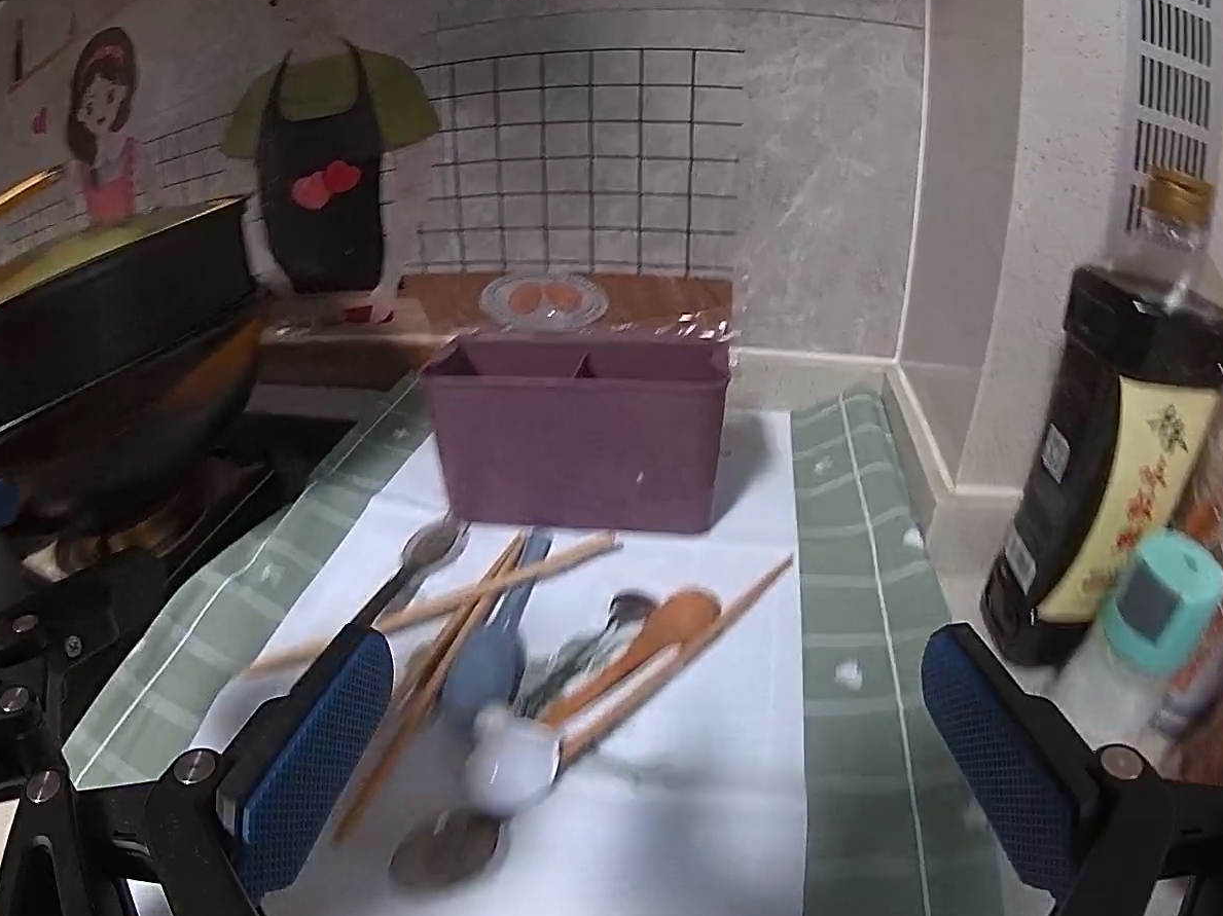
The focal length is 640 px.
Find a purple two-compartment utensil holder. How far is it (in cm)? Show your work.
Pixel: (582, 436)
Opposite edges: (431, 418), (721, 434)
Apparent size = √((721 - 431)² + (434 - 418)²) = 290 px
Actual size ≈ 18.2 cm
Distance = focal length · actual size / apparent size = 640 · 18.2 / 290 = 40.2 cm
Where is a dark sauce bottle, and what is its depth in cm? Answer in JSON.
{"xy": [1115, 456], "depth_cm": 23.0}
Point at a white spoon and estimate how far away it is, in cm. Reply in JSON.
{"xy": [508, 765], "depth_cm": 24.0}
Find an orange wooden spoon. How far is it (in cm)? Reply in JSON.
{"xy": [652, 642], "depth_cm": 32.4}
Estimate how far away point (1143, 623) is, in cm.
19.9
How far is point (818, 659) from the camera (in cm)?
31.7
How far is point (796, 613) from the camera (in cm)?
34.7
